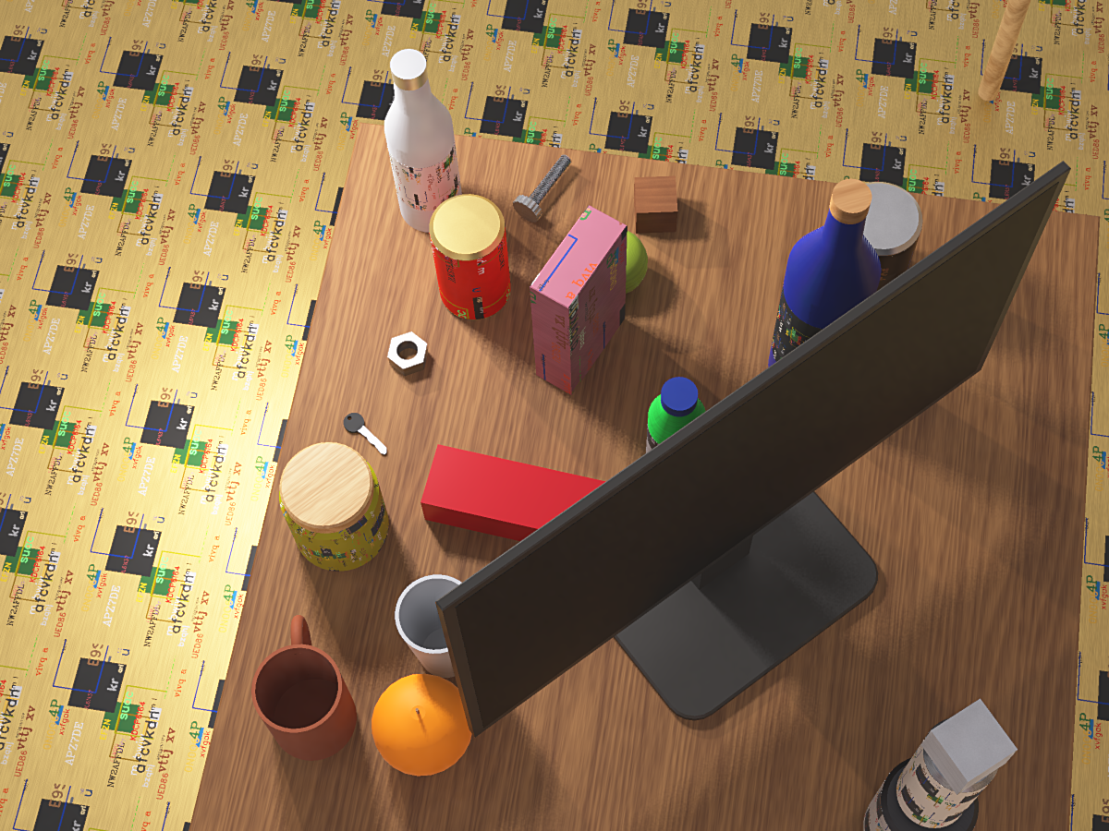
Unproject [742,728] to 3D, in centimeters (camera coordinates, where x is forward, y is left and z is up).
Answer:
(152.8, -15.7, -26.2)

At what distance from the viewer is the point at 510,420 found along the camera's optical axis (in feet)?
5.40

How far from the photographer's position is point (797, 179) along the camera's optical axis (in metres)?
1.74

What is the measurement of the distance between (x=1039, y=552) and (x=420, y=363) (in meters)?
0.57

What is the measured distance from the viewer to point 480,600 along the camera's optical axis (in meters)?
1.17

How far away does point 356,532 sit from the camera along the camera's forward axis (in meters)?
1.52

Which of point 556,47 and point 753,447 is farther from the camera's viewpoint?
point 556,47

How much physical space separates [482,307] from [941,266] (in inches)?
21.14

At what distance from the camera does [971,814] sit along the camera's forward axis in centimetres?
138.6

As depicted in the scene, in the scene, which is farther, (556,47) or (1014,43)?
(556,47)

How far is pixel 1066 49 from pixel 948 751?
167.2 cm

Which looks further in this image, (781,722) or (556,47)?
(556,47)

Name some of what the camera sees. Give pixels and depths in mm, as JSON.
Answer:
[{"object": "monitor", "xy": [736, 495], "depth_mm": 1362}, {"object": "can", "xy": [470, 256], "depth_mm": 1578}]

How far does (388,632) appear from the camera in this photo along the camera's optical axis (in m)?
1.57

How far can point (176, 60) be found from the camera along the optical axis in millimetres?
2672

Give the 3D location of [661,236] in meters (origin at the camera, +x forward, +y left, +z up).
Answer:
(1.719, -0.100, 0.168)

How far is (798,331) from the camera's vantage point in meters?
1.53

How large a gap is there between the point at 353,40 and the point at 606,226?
4.144ft
